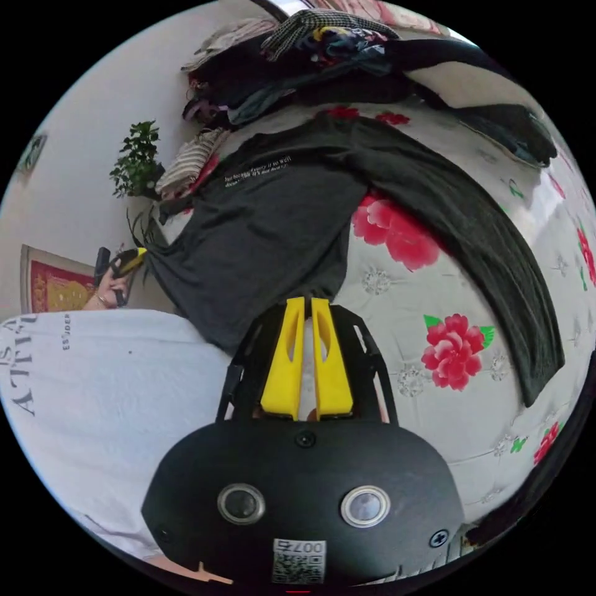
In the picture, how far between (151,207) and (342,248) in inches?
71.34

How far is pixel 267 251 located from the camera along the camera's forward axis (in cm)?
34.7

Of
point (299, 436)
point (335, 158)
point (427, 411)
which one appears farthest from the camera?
point (335, 158)

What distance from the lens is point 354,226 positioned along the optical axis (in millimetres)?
284

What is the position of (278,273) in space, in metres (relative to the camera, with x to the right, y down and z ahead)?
(-0.032, -0.056, 0.325)

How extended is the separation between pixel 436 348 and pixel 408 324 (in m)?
0.06

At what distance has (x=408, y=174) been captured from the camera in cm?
23.5

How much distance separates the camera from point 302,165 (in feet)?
1.18

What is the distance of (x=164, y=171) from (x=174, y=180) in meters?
0.32

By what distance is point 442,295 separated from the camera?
0.663ft

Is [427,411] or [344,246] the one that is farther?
[344,246]

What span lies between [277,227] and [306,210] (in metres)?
0.07

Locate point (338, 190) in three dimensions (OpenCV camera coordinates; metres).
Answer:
(0.088, -0.229, 0.306)

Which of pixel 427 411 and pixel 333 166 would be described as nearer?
pixel 427 411

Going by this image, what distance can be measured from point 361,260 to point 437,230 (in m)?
0.14

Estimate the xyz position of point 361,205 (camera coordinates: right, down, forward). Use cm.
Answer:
(12.3, -18.3, 28.4)

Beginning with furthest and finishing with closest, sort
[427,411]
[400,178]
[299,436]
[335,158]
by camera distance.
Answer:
[335,158] → [400,178] → [427,411] → [299,436]

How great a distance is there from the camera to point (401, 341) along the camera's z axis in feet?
0.73

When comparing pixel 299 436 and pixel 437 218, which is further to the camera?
pixel 437 218

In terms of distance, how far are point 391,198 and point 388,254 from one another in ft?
0.38

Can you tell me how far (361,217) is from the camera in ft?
0.92

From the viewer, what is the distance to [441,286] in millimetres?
204

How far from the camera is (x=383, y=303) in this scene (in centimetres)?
24.4
